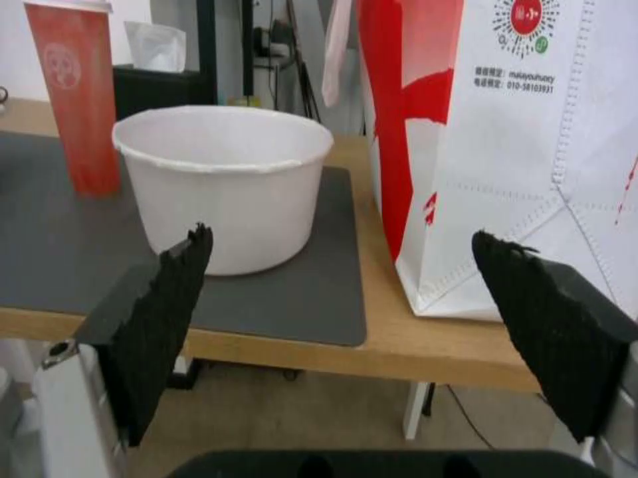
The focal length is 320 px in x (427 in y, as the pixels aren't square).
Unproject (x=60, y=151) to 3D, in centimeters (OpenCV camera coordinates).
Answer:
(-45.9, -11.6, 56.8)

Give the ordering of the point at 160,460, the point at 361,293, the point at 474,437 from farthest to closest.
the point at 474,437 > the point at 160,460 > the point at 361,293

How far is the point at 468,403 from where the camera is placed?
1.29 meters

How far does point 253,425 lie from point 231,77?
0.97 meters

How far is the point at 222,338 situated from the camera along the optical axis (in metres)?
0.27

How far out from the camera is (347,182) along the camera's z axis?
0.56 metres

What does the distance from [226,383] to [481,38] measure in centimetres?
119.4

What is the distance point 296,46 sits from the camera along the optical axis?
2.35 meters

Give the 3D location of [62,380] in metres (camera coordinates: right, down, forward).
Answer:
(-0.053, 0.022, 0.066)

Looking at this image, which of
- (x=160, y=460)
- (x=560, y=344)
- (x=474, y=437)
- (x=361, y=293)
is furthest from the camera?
(x=474, y=437)

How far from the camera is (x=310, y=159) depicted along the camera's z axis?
0.30 meters

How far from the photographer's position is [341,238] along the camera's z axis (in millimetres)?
411

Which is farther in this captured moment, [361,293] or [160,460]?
[160,460]

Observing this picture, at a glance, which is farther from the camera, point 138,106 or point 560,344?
point 138,106

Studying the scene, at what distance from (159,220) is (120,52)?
722 mm

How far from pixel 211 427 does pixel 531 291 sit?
1.15 m

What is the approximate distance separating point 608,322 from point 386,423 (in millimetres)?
1187

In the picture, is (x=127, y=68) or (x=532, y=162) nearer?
(x=532, y=162)

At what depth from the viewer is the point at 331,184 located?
0.55 metres

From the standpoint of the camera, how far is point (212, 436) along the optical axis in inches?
41.08

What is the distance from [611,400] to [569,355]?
11 mm

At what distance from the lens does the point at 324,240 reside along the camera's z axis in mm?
403

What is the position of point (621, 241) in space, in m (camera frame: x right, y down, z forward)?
(0.243, 0.002, 0.256)
